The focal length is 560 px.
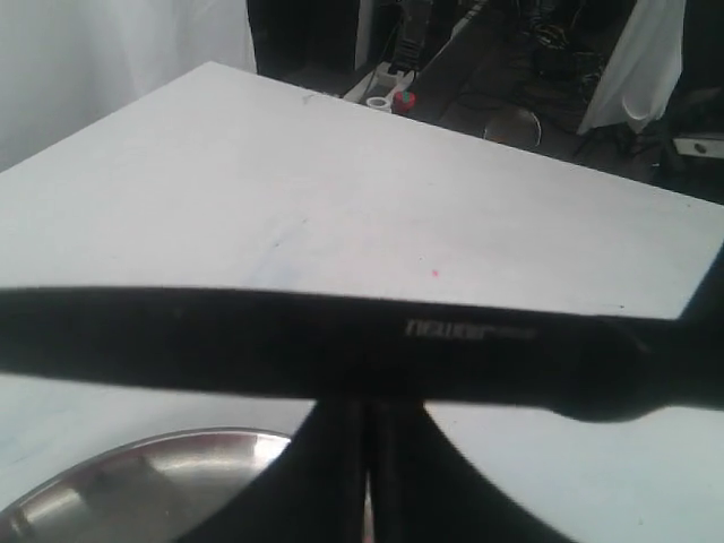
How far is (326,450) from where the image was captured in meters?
0.08

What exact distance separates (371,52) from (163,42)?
2.01 metres

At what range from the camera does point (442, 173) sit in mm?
581

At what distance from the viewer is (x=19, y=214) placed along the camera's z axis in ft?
1.60

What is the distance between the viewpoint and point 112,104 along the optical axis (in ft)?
2.19

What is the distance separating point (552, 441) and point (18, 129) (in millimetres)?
570

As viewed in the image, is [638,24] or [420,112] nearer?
[638,24]

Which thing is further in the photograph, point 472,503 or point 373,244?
point 373,244

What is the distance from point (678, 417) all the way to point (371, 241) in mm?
256

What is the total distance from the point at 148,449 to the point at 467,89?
245.1 cm

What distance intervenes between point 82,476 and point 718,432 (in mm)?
384

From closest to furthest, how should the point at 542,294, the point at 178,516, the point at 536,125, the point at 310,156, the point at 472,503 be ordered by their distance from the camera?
the point at 472,503 → the point at 178,516 → the point at 542,294 → the point at 310,156 → the point at 536,125

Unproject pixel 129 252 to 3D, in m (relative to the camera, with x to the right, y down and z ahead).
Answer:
(-0.187, 0.005, 0.455)

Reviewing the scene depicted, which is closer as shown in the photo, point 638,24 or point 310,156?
point 310,156

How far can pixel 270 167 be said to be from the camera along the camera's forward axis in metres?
0.57

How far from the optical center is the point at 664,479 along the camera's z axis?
1.099 ft

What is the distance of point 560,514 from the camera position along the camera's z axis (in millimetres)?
313

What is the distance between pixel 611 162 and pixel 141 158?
189.1 cm

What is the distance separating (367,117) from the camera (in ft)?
2.20

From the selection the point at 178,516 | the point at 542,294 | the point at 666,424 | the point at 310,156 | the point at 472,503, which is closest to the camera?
the point at 472,503

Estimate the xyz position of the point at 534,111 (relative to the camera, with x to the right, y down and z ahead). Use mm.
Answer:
(741, -574, 2380)

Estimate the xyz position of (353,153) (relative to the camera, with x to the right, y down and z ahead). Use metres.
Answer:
(-0.007, -0.100, 0.599)

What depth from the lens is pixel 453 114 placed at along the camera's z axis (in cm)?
231.2
